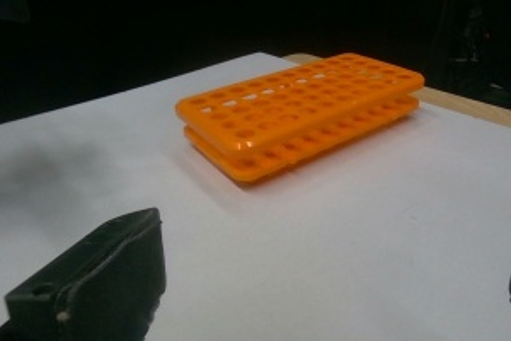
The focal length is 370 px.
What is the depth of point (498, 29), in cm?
176.5
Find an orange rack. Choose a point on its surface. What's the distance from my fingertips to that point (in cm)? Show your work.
Where the fingertips would meet: pixel (328, 225), depth ≈ 11.2 cm
Orange rack: pixel (266, 121), depth ≈ 32.5 cm
Forward = object depth − fingertip depth = 32.5 − 11.2 = 21.3 cm
Right of the fingertips ≈ -3.7 cm
Down from the fingertips ≈ -7.9 cm
Straight-line distance = √(forward² + right² + down²) = √(21.3² + (-3.7)² + (-7.9)²) = 23.0 cm
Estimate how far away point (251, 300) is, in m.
0.231
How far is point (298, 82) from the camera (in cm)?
39.6
